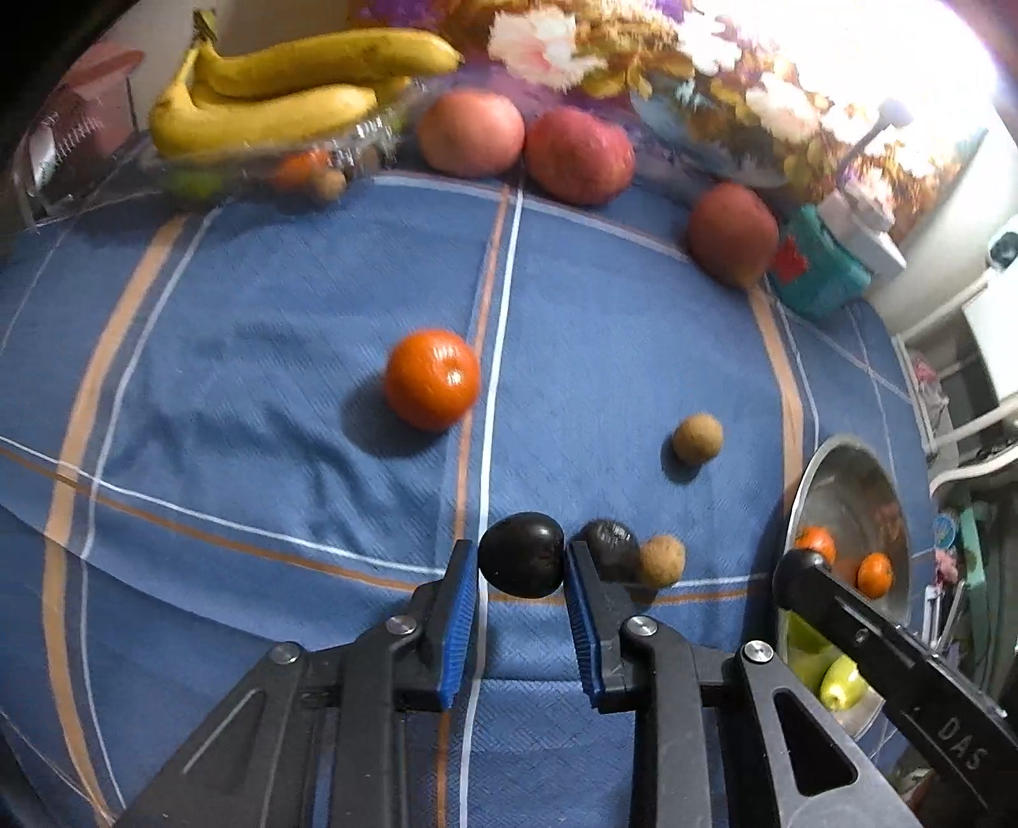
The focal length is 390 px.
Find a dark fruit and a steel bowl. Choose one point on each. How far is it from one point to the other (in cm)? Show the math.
Dark fruit: pixel (521, 553), depth ≈ 11.5 cm
Steel bowl: pixel (846, 495), depth ≈ 22.3 cm
Offset across the image ≈ 25.8 cm
Depth offset = 22.3 - 11.5 = 10.8 cm
Total distance = sqrt(offset across the image^2 + depth offset^2) = sqrt(25.8^2 + 10.8^2) = 28.0 cm
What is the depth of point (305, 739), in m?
0.05
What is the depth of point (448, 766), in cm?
11.8
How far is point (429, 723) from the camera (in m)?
0.12
